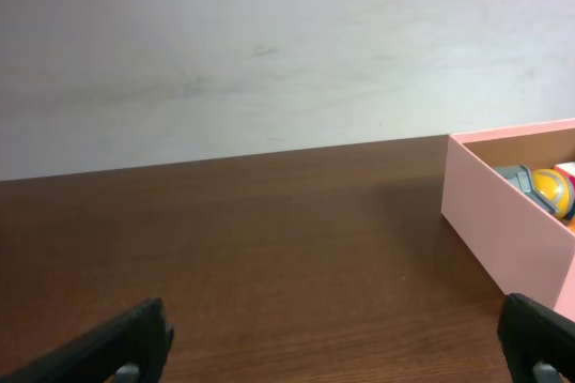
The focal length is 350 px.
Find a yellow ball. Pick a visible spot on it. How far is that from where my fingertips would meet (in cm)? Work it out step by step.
Where the fingertips would meet: pixel (334, 314), depth ≈ 9.5 cm
Yellow ball: pixel (554, 186), depth ≈ 36.1 cm
Ahead = object depth - fingertip depth = 36.1 - 9.5 = 26.6 cm
Right of the fingertips ≈ 22.8 cm
Down from the fingertips ≈ -3.9 cm
Distance = √(ahead² + right² + down²) = √(26.6² + 22.8² + (-3.9)²) = 35.3 cm
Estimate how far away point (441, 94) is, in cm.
60.8
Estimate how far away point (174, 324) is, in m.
0.309
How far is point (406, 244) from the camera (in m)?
0.384
